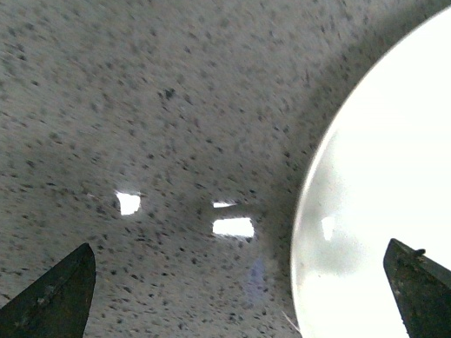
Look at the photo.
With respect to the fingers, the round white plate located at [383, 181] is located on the right.
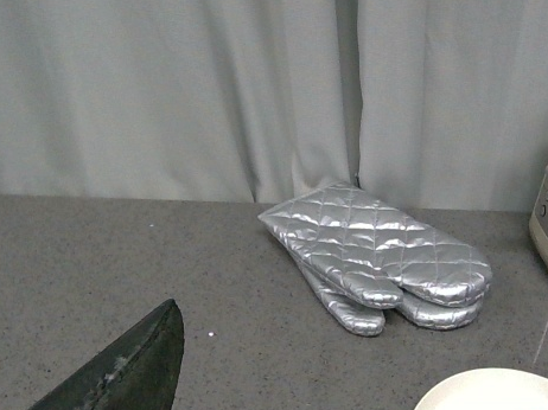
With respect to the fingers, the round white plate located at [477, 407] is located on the right.
